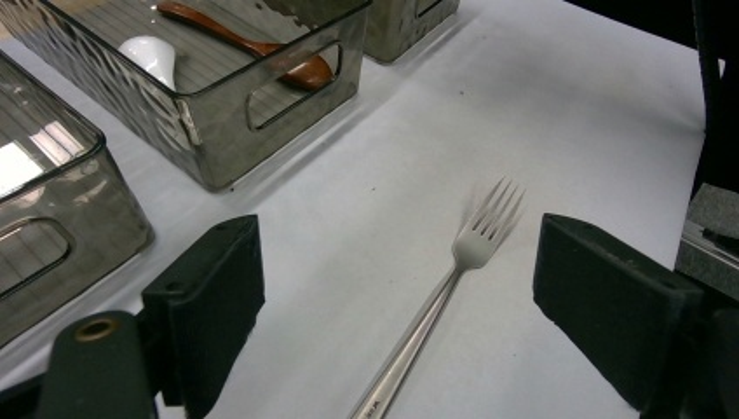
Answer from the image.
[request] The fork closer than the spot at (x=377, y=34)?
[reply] Yes.
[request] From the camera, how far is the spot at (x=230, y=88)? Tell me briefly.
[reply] Somewhere near 193 millimetres.
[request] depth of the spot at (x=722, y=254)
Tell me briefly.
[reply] I'd say 1073 millimetres.
